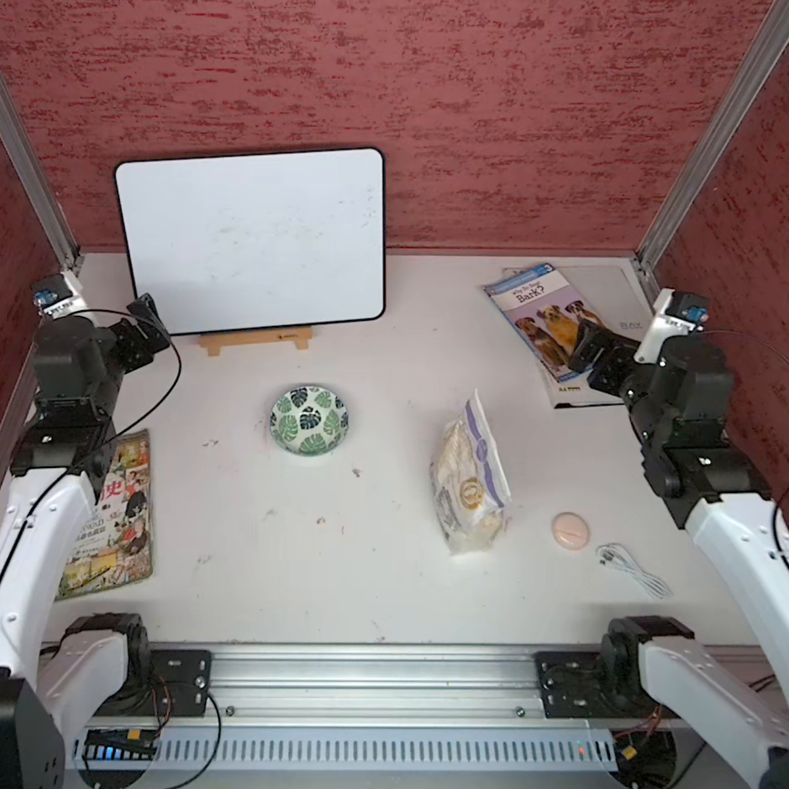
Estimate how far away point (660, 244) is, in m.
1.24
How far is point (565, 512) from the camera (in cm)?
89.7
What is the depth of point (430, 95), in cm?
99.8
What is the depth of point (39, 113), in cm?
103.4
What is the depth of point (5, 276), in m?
1.05
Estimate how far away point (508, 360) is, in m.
1.08
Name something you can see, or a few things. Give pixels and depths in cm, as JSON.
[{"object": "clear oats bag", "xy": [472, 492], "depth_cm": 76.7}, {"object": "green leaf pattern bowl", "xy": [305, 419], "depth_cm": 98.0}, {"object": "round pink lid", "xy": [570, 529], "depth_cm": 87.1}, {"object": "small wooden easel", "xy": [301, 337], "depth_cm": 105.8}]
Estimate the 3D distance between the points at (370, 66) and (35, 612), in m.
0.84
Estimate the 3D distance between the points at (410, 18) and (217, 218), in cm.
41.8
